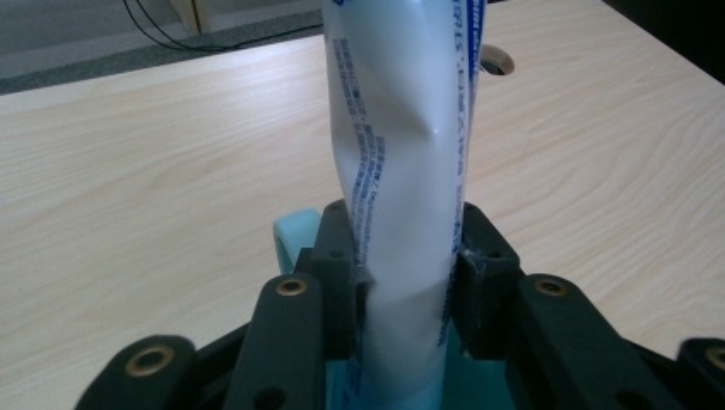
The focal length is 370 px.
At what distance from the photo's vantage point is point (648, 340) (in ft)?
0.748

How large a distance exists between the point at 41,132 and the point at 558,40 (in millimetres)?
482

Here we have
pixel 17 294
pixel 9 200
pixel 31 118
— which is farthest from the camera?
pixel 31 118

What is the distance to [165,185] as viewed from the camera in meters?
0.235

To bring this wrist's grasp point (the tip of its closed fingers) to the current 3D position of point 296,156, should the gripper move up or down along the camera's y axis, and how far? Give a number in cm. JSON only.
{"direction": "up", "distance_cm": 4.2}

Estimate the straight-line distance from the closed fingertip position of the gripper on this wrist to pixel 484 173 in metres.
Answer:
0.192

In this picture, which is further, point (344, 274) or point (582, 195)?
point (582, 195)

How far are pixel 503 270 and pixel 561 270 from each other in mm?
204

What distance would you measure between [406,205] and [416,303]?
2.1 cm

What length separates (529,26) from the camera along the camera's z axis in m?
0.418

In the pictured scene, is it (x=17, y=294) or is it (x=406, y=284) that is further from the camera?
(x=17, y=294)

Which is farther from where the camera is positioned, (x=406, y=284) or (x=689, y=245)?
(x=689, y=245)

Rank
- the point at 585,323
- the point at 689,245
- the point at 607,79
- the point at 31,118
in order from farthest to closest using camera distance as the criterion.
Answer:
the point at 607,79 → the point at 689,245 → the point at 31,118 → the point at 585,323

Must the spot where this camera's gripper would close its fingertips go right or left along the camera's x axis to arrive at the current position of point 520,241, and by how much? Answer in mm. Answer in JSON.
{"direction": "right", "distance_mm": 98}

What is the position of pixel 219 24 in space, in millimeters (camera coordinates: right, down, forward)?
(-533, -673, 1374)

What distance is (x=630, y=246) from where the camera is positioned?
26.6 centimetres

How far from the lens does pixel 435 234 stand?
0.075 meters

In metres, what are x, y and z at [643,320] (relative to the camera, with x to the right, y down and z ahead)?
(0.180, 0.074, 0.235)

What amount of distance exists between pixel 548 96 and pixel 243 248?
308 mm

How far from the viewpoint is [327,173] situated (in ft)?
0.855

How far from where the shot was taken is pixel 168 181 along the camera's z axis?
0.237 m

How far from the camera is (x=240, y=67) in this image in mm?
305

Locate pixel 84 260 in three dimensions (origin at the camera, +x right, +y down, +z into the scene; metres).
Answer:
(-0.153, 0.030, 0.202)

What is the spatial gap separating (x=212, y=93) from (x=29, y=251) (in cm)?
15.5

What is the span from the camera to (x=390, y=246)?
75mm

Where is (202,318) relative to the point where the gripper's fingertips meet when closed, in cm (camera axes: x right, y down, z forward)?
(-9.4, 5.3, 8.2)

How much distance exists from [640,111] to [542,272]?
23.7cm
